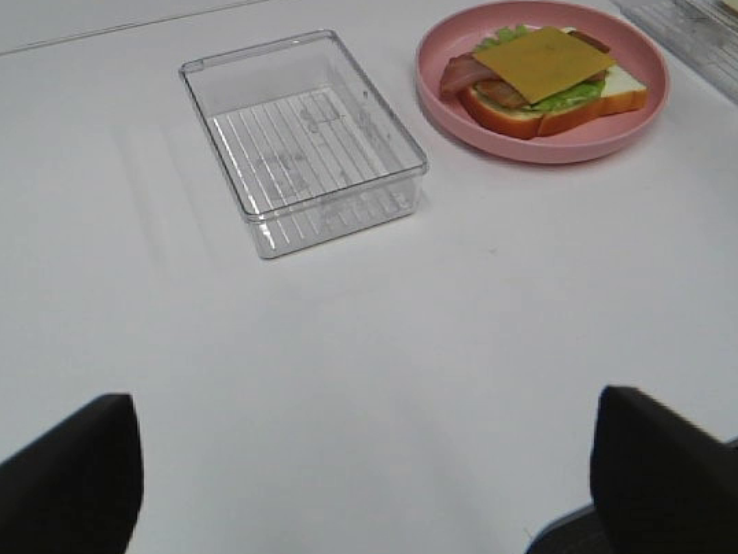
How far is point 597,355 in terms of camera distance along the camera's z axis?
42.3 centimetres

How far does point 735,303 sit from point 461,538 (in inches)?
9.63

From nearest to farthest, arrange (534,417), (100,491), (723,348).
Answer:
1. (100,491)
2. (534,417)
3. (723,348)

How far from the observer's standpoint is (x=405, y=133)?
48.6 cm

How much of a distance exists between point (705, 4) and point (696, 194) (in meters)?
0.28

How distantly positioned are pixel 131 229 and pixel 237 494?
0.722ft

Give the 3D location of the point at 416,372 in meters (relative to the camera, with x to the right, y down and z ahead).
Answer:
(0.029, 0.058, 0.415)

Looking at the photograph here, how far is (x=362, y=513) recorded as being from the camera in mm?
361

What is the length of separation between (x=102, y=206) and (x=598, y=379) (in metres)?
0.37

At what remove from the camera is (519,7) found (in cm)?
63.1

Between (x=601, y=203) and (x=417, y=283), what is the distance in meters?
0.16

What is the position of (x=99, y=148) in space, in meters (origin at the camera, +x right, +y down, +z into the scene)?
(-0.218, -0.104, 0.547)

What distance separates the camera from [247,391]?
407mm

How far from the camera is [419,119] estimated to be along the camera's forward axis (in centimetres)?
57.2

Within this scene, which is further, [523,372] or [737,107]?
[737,107]

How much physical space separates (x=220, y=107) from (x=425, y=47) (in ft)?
0.62

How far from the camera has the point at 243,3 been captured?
691 mm

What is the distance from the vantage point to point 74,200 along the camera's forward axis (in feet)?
1.67

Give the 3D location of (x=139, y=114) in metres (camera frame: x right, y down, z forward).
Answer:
(-0.196, -0.139, 0.575)

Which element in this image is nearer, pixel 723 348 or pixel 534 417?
pixel 534 417

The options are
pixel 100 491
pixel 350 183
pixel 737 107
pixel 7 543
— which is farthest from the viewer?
pixel 737 107

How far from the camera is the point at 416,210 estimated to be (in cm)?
50.4

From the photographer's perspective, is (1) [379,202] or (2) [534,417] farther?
(1) [379,202]
